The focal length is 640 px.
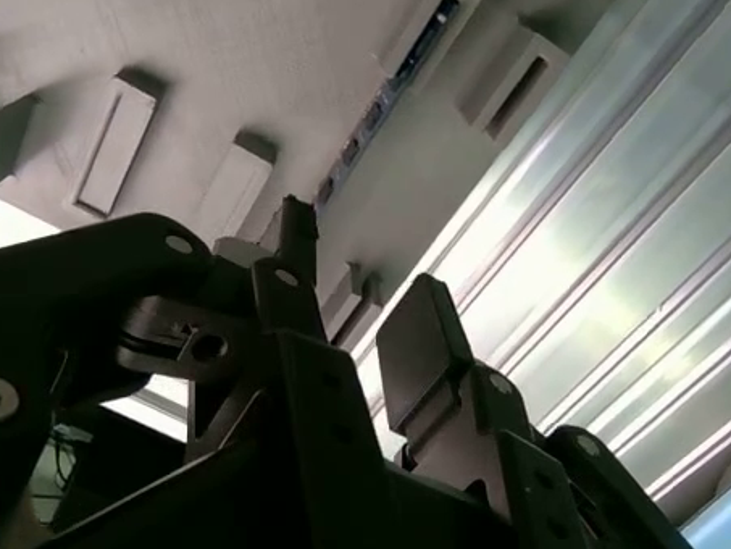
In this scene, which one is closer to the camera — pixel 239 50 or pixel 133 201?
pixel 239 50

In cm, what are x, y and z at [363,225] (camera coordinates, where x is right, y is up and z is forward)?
(-0.1, 2.0, 26.3)

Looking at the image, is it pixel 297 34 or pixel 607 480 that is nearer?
pixel 607 480

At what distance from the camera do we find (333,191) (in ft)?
0.814

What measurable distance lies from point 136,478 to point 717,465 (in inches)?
38.15

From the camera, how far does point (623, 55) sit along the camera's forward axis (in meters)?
0.242

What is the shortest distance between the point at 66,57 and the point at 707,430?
1.097ft

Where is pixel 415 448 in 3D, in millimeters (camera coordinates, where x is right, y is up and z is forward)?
(10, -34, 126)

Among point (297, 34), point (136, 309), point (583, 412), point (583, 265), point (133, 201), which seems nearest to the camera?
point (136, 309)

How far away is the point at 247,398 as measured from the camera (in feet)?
0.310

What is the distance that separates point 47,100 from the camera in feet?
0.769

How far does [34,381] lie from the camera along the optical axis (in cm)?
6.8

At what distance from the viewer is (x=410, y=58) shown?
0.213 meters

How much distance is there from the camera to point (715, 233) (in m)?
0.277

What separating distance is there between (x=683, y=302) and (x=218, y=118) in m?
0.214

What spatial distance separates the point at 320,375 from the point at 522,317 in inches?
8.63

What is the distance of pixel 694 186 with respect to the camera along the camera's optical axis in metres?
0.267

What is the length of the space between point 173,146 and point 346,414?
0.188 m

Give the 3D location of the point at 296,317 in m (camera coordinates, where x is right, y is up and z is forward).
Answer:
(-0.012, -0.007, 0.106)

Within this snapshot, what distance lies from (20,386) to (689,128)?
257mm

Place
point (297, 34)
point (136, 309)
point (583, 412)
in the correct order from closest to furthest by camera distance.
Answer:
point (136, 309) < point (297, 34) < point (583, 412)

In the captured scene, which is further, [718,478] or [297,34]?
[718,478]

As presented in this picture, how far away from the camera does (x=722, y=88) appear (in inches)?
9.80
